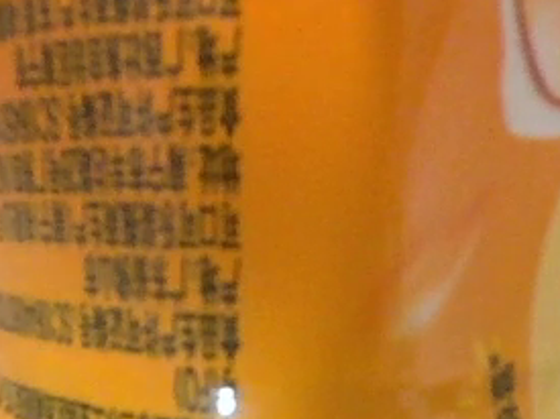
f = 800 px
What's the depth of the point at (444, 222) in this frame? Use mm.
61 mm
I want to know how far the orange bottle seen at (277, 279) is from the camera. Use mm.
57 mm
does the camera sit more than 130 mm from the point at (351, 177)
No
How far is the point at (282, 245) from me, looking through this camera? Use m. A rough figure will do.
0.06 m
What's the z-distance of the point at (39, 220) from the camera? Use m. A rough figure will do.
0.06 m
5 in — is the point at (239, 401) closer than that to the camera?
Yes
